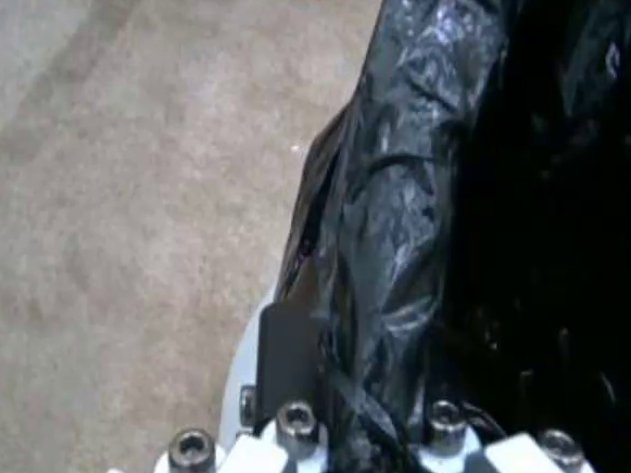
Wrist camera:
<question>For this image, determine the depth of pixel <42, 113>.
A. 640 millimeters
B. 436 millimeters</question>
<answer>A.</answer>
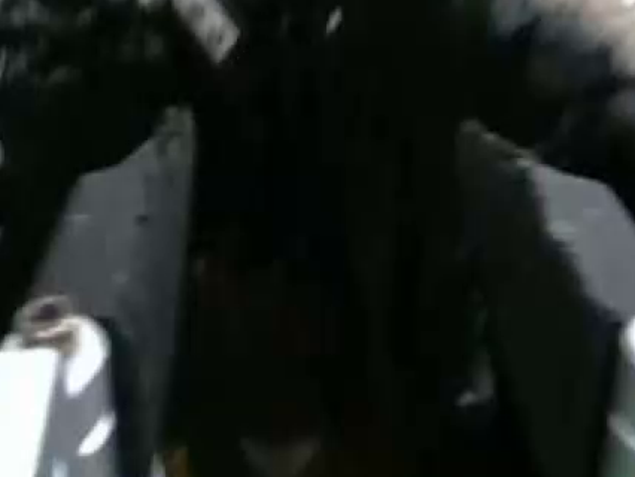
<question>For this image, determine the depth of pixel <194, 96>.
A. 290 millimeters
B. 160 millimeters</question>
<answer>A.</answer>
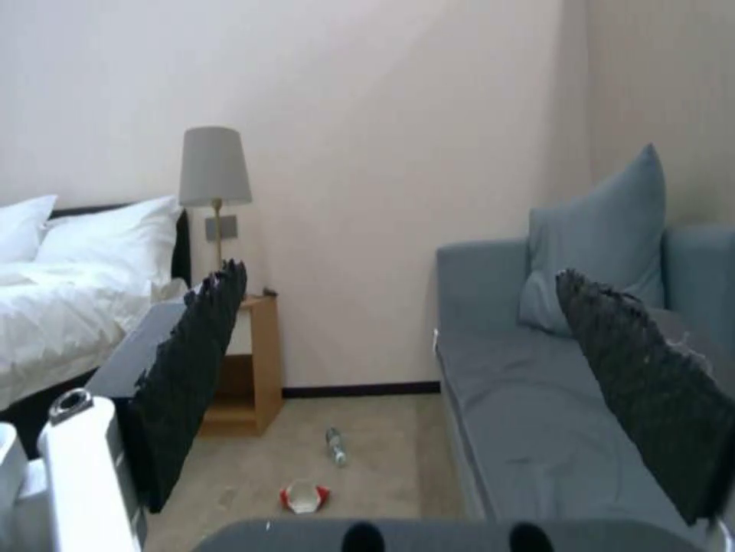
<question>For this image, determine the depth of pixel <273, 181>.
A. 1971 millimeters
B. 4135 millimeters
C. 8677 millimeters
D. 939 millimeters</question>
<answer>A.</answer>
